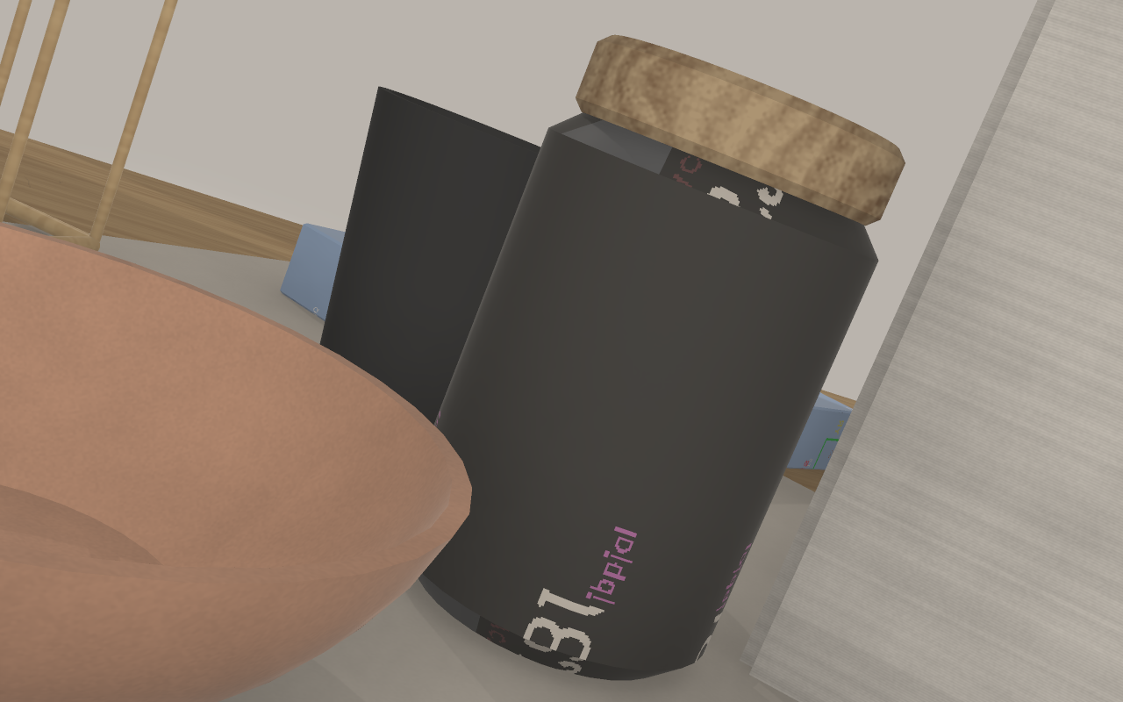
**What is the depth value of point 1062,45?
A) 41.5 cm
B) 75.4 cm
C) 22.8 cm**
C

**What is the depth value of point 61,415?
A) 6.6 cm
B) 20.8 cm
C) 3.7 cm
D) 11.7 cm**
B

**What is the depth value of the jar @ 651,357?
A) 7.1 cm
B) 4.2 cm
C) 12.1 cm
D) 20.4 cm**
D

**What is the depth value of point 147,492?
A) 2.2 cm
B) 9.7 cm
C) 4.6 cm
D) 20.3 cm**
D

